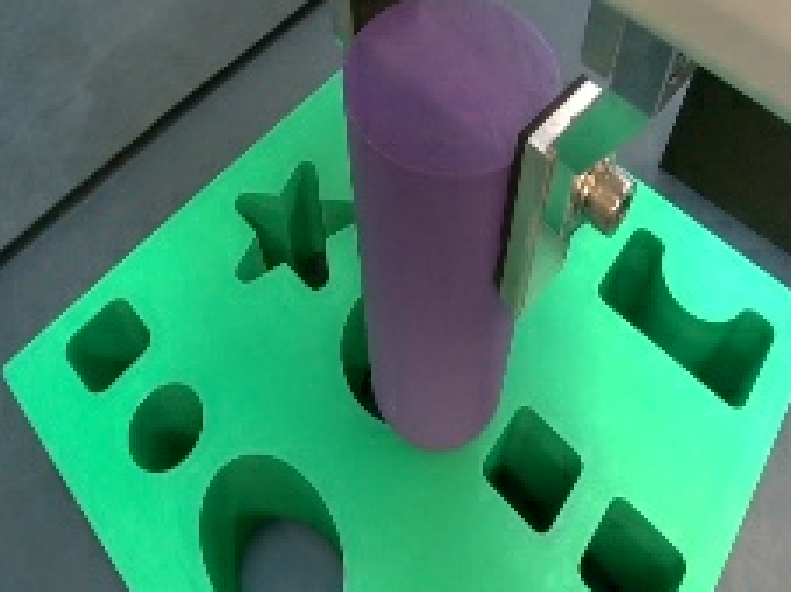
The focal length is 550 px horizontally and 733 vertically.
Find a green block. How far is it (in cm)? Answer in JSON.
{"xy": [554, 572], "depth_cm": 17.3}
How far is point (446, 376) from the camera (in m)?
0.151
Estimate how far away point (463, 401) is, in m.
0.161
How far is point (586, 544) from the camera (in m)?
0.177
